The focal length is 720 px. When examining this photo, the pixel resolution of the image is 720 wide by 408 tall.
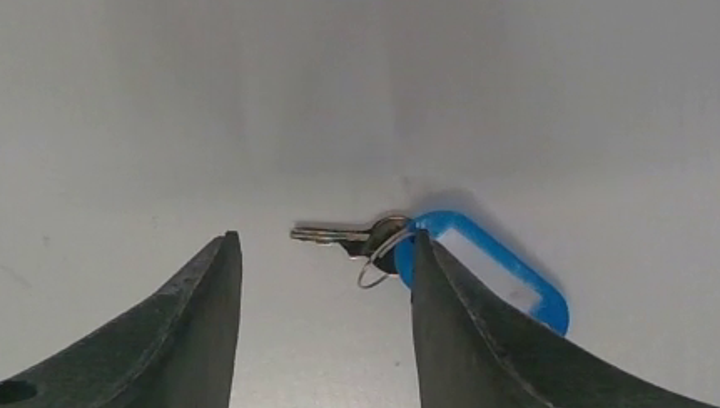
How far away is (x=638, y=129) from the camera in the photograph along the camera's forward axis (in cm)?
17.4

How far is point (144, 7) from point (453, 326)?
110mm

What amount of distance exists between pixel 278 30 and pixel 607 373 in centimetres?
11.3

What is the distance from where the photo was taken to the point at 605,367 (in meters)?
0.088

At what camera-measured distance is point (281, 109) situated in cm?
17.1

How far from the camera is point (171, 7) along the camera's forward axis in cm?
16.5

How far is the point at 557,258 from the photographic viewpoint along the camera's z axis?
181 mm

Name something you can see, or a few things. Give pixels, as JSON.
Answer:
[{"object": "blue-tagged key", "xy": [403, 234]}]

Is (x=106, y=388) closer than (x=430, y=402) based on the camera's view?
Yes

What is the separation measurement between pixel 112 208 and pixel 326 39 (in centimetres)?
6.7

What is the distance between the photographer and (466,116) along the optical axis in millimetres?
173

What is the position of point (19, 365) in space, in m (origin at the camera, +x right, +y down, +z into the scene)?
(-0.088, 0.042, 0.184)

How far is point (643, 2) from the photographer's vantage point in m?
0.168

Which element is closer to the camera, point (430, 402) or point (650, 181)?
point (430, 402)

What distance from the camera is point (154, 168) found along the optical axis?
17.4 centimetres

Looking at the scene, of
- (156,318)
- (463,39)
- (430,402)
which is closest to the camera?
(156,318)

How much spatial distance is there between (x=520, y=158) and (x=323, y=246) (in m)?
0.053

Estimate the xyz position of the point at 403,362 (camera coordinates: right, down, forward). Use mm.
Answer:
(11, 40, 187)
